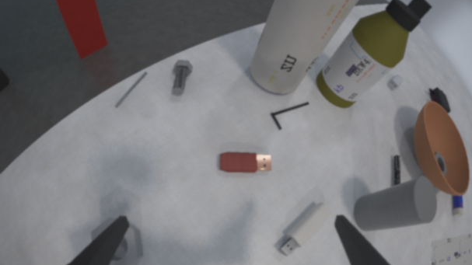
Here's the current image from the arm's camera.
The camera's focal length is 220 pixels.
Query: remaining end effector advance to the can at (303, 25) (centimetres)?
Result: 7.7cm.
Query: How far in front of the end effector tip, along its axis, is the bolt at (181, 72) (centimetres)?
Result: Roughly 11.7cm ahead of the tips.
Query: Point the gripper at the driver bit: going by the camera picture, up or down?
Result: The answer is up.
